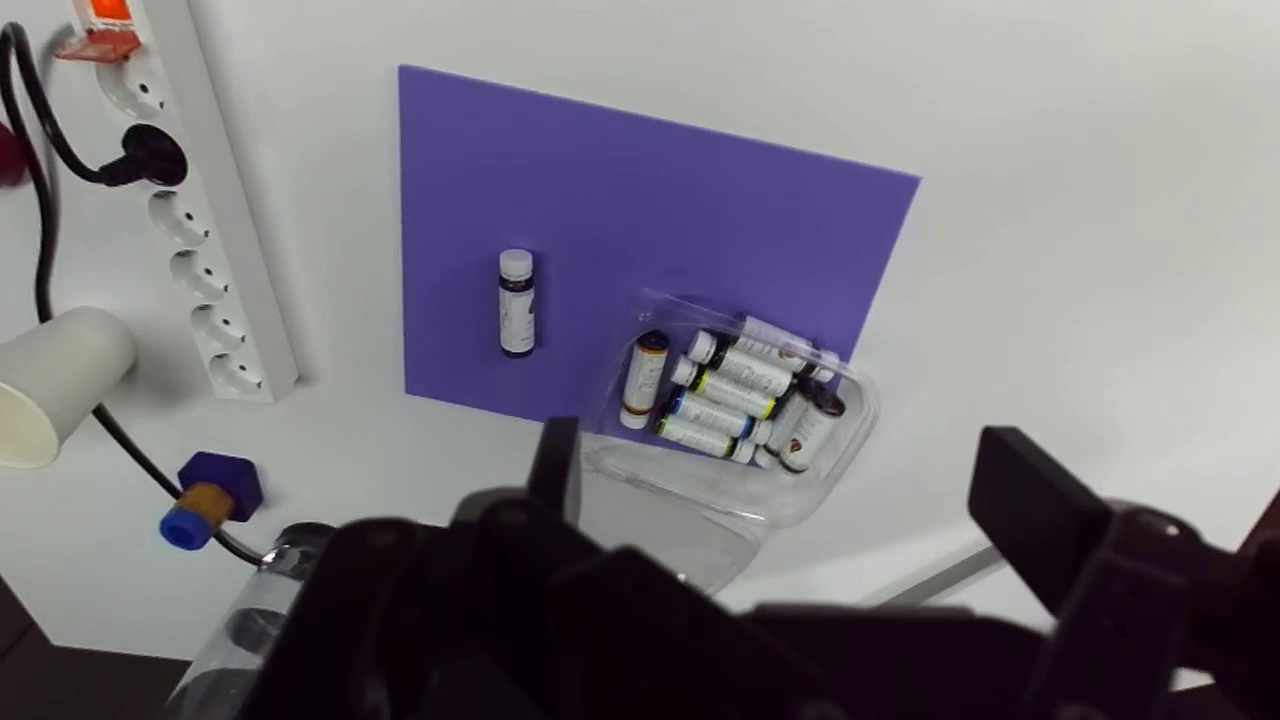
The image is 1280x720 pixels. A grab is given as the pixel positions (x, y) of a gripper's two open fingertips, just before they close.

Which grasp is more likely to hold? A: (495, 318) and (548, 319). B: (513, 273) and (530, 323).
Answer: A

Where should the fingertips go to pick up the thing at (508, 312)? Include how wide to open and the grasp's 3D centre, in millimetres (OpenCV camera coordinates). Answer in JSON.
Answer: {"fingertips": [[493, 295], [551, 301]], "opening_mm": 42, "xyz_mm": [-88, -47, 526]}

